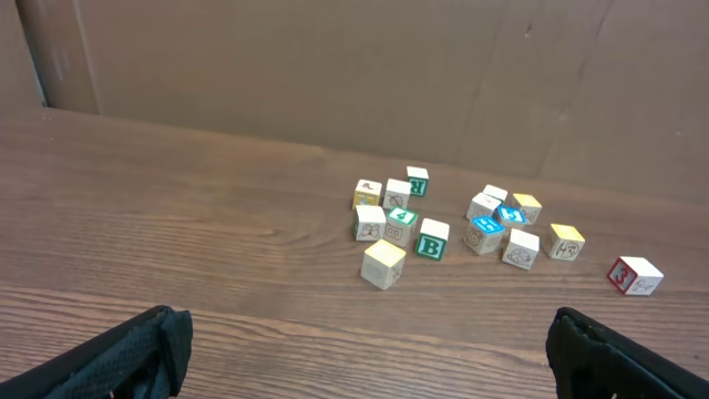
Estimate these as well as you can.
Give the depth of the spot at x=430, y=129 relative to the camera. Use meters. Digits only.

0.606

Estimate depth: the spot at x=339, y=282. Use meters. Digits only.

0.346

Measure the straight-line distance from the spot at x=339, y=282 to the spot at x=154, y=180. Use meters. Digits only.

0.285

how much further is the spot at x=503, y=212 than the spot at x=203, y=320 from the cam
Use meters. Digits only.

0.157

